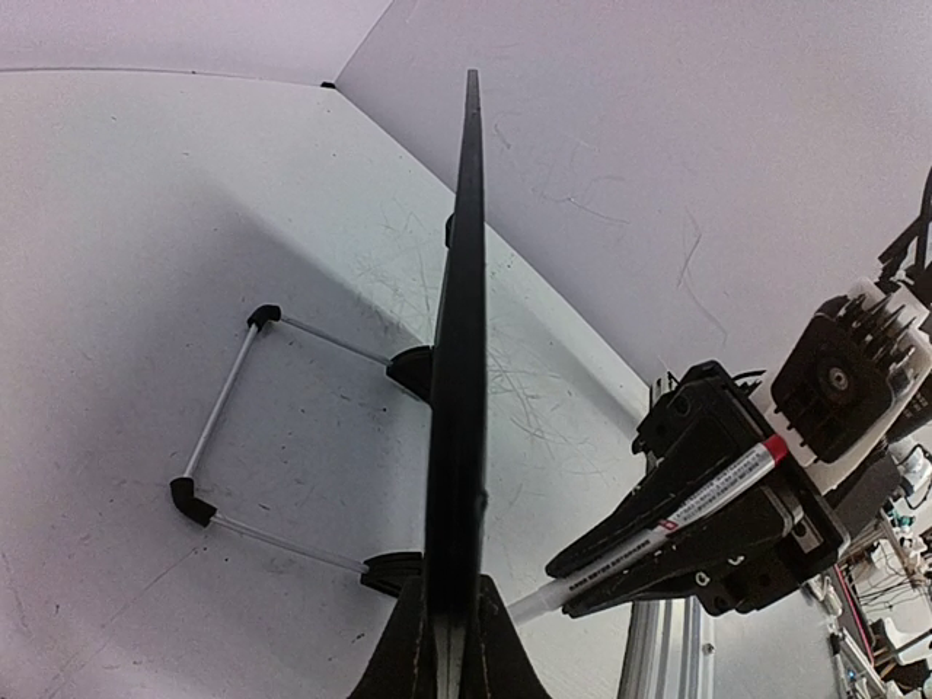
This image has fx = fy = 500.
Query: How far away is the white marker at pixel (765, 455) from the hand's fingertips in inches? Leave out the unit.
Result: 4.7
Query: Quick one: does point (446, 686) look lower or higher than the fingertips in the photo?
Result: lower
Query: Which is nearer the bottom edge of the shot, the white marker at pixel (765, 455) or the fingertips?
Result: the fingertips
